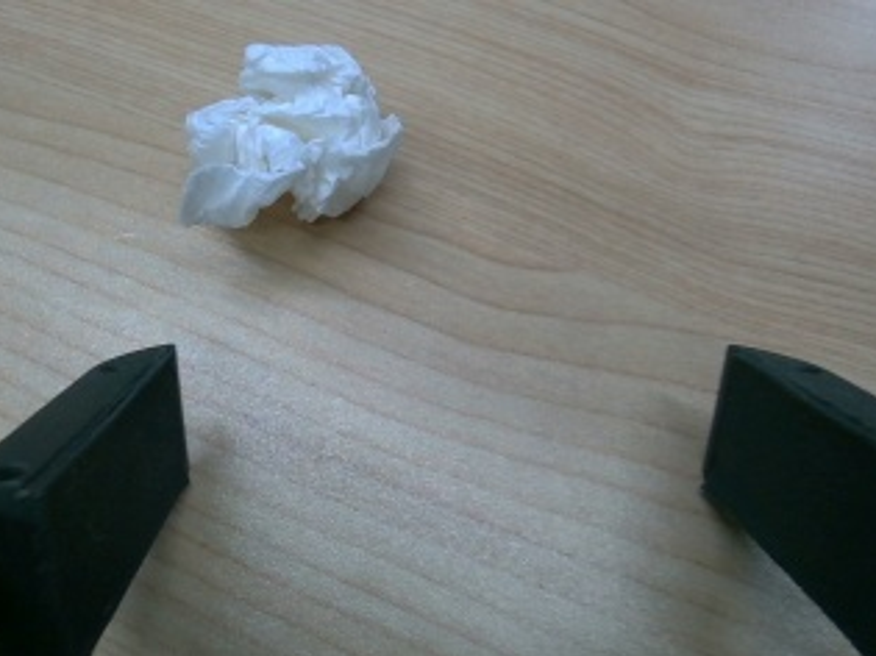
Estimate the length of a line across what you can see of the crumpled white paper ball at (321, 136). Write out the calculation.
Real span ≈ 3.7 cm
Opposite edges: (187, 136), (399, 136)
Span in the image = 399 - 187 = 212 px
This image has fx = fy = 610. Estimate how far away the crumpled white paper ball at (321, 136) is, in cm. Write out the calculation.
Depth = focal length · real span / span in the image = 610 · 3.7 / 212 = 10.6 cm
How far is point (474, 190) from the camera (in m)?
0.13
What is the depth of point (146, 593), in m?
0.09
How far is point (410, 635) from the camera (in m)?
0.09
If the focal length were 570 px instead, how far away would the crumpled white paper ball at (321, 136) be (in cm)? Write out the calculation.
Depth = focal length · real span / span in the image = 570 · 3.7 / 212 = 9.9 cm
